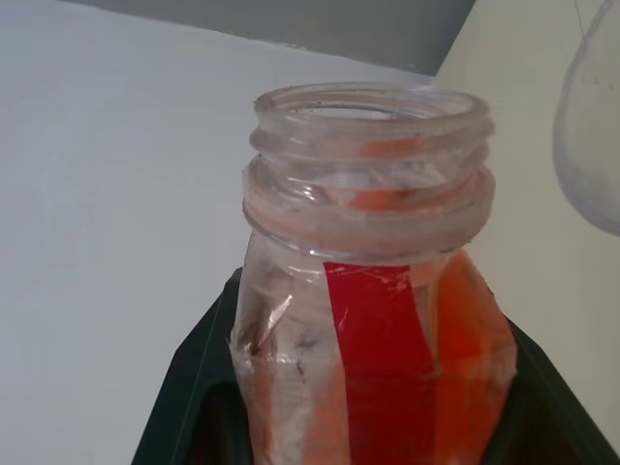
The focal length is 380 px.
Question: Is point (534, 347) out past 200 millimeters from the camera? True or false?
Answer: False.

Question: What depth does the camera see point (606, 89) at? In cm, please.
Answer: Around 29.1 centimeters.

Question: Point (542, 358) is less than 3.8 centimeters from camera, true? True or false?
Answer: False.

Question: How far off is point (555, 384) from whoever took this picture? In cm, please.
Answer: Around 6.8 centimeters.

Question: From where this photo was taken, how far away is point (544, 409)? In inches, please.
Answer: Around 2.5 inches.

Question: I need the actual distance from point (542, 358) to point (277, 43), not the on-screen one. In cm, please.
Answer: Around 84.5 centimeters.

